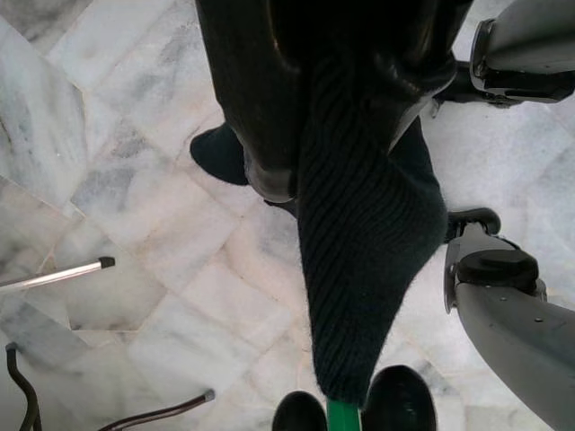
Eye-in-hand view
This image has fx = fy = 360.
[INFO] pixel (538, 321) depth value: 26.9 cm
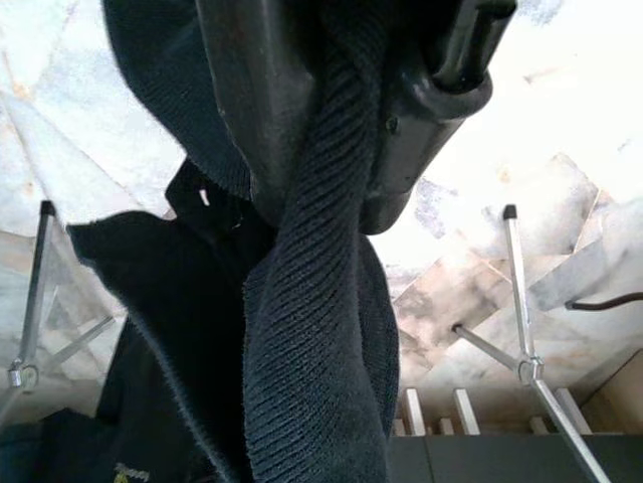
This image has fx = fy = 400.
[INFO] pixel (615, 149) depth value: 84.0 cm
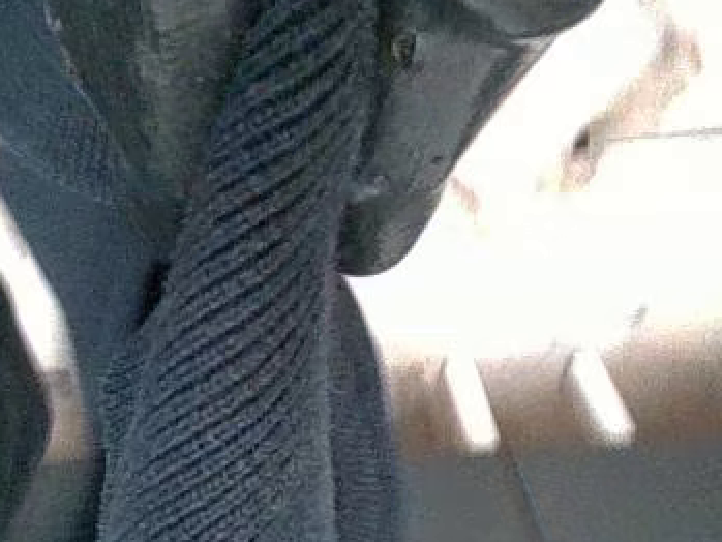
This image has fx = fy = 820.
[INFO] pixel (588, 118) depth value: 98.0 cm
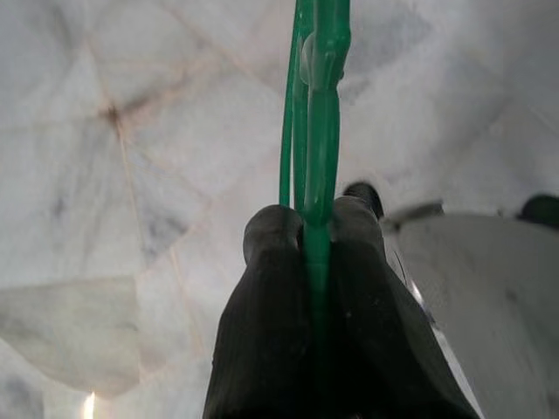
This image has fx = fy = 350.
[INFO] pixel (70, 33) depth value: 63.8 cm
